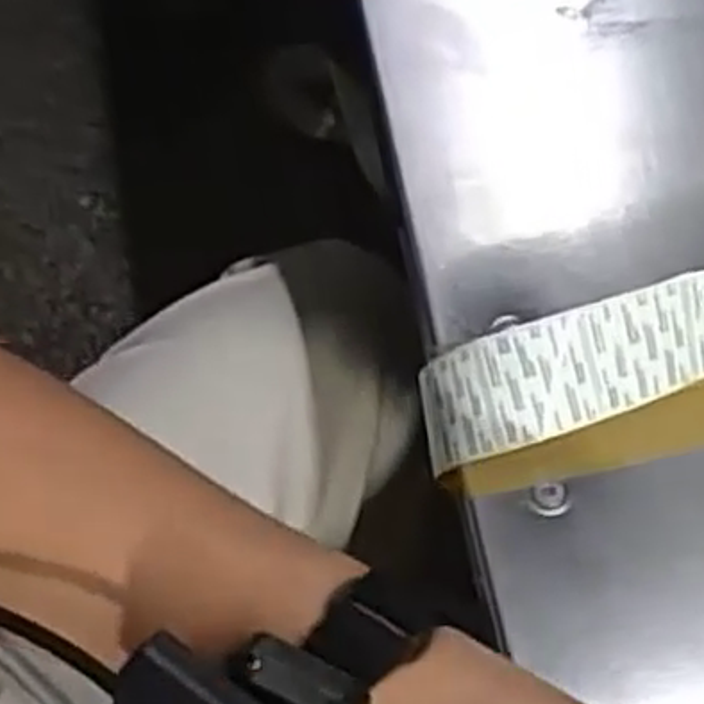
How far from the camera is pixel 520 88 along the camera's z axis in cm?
47.2

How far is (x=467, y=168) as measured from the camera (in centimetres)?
46.0

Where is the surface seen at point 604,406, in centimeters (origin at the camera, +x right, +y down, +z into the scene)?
(8.8, 1.9, 40.6)

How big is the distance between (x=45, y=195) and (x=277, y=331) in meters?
0.769

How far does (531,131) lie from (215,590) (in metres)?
0.236

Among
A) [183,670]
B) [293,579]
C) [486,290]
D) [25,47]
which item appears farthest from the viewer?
[25,47]

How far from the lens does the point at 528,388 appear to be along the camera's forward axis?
0.403 metres

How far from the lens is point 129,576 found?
323 millimetres

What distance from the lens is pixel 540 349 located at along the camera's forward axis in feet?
1.318

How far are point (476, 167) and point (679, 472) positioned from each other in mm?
142

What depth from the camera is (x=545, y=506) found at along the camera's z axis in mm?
401

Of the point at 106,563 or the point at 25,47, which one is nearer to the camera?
the point at 106,563

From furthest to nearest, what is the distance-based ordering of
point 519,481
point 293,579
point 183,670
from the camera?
point 519,481, point 293,579, point 183,670

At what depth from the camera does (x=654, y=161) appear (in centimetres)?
46.0

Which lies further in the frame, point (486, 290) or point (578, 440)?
point (486, 290)

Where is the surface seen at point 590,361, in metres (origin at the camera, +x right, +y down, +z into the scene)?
(0.082, 0.004, 0.402)

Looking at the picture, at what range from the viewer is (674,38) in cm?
48.1

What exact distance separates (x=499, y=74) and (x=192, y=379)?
21.7 centimetres

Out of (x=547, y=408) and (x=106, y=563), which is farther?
(x=547, y=408)

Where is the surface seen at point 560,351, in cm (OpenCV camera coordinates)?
(7.1, 0.0, 40.1)

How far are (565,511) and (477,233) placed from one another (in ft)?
0.377

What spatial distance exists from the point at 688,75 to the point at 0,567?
0.322 metres

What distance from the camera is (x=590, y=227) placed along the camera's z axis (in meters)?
0.452
